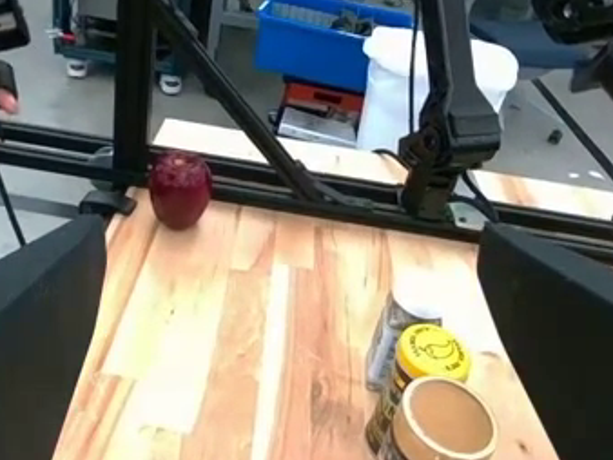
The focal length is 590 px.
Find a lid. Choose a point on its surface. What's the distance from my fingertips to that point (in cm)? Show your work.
Where the fingertips would meet: at (297, 244), depth: about 10.9 cm
Lid: at (432, 355), depth: about 40.1 cm
Forward = object depth - fingertip depth = 40.1 - 10.9 = 29.2 cm
Right of the fingertips: about 12.1 cm
Down from the fingertips: about 12.6 cm
Straight-line distance = sqrt(forward^2 + right^2 + down^2) = sqrt(29.2^2 + 12.1^2 + 12.6^2) = 34.0 cm
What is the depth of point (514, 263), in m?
0.095
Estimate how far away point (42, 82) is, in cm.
260.1
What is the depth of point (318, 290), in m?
0.605
